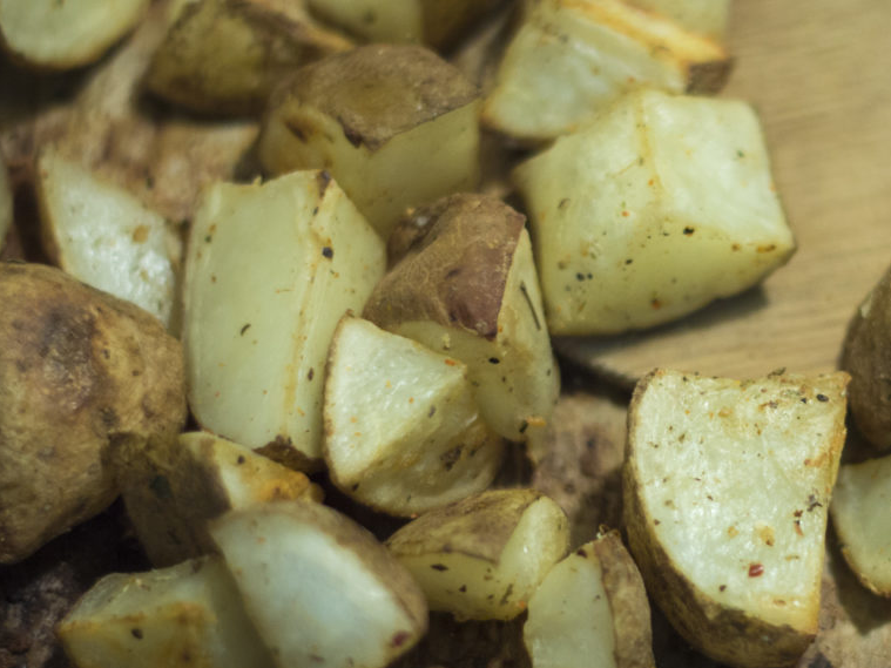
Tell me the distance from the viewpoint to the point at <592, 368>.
~19 centimeters

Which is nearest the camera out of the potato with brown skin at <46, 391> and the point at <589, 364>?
the potato with brown skin at <46, 391>

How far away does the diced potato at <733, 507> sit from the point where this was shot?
~17 centimeters

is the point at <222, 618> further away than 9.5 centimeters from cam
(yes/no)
yes

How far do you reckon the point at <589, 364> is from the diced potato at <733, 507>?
~3 centimeters

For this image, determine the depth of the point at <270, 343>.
~17 centimeters

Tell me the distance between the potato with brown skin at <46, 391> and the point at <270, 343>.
~2 centimeters

